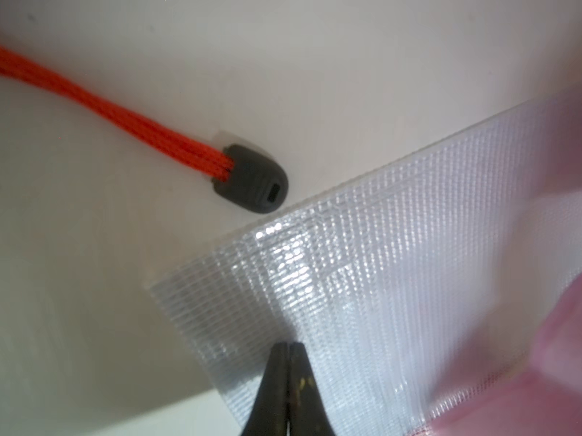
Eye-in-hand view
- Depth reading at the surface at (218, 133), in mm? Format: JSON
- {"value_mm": 64}
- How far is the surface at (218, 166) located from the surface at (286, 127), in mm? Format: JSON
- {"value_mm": 22}
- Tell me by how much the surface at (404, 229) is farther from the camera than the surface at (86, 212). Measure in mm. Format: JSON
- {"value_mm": 37}
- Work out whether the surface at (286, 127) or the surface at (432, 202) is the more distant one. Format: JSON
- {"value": "surface at (432, 202)"}
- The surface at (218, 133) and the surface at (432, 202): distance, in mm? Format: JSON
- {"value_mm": 83}
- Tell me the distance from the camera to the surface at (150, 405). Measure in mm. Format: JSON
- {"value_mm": 83}
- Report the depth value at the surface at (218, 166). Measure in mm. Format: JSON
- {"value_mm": 65}
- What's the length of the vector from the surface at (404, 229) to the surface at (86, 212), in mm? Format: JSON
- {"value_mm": 102}
